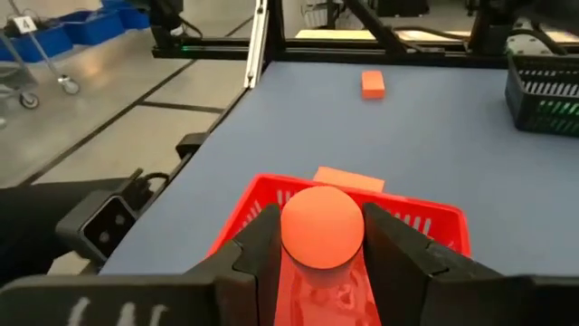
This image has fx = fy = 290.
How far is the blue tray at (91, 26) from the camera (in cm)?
259.4
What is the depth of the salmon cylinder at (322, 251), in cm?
9.8
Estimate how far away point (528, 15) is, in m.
0.399
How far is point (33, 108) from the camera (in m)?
2.233
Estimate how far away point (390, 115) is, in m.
0.372
